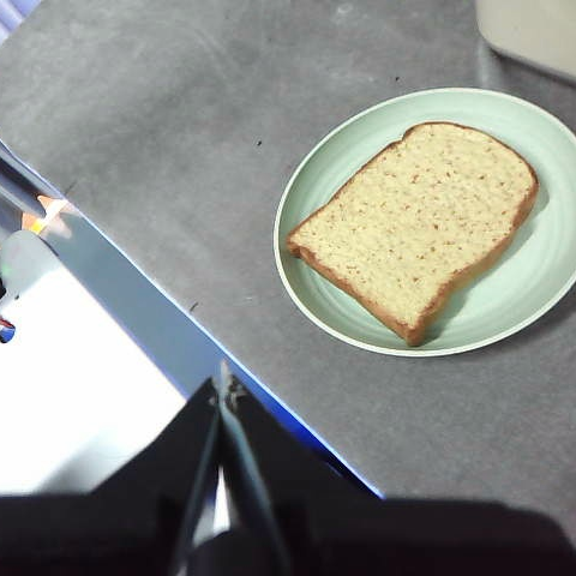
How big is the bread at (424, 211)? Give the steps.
True size: about 14.1 cm
Opposite edges: (350, 293), (492, 137)
Apparent size = sqrt((492 - 350)^2 + (293 - 137)^2) = 211 px
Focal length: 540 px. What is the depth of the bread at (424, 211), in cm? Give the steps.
Depth = focal length * true size / apparent size = 540 * 14.1 / 211 = 36.1 cm
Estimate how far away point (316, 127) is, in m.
0.451
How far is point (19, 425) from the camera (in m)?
0.451
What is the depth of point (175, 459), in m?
0.089
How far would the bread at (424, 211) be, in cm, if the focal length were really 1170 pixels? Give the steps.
Depth = focal length * true size / apparent size = 1170 * 14.1 / 211 = 78.2 cm
